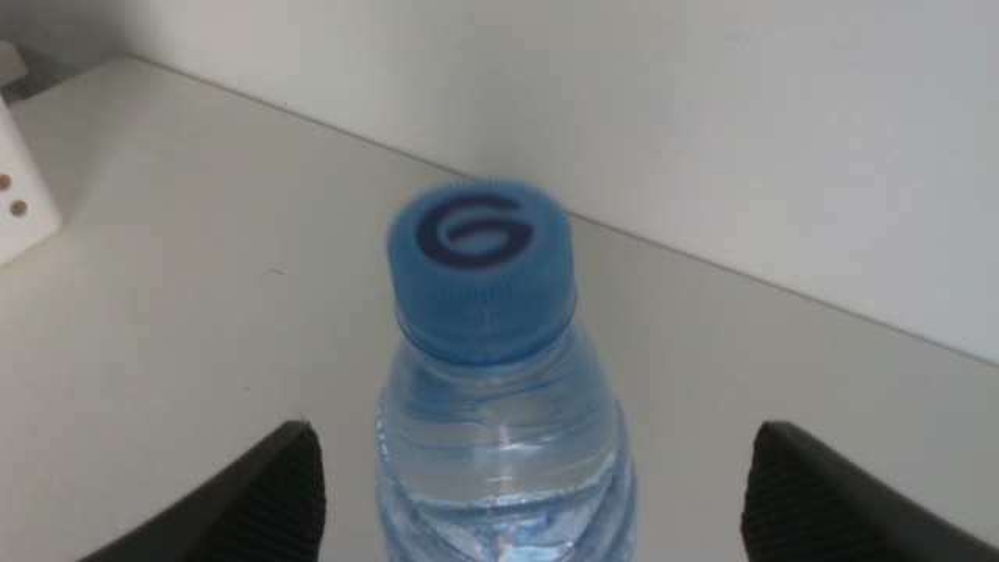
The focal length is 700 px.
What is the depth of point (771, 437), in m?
0.109
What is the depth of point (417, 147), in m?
0.425
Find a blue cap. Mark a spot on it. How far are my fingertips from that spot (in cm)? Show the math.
Where the fingertips would meet: pixel (538, 467), depth ≈ 11.9 cm
Blue cap: pixel (497, 294), depth ≈ 36.6 cm
Ahead = object depth - fingertip depth = 36.6 - 11.9 = 24.7 cm
Right of the fingertips ≈ -0.8 cm
Down from the fingertips ≈ -2.4 cm
Distance = √(ahead² + right² + down²) = √(24.7² + (-0.8)² + (-2.4)²) = 24.8 cm
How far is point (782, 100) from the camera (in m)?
0.281
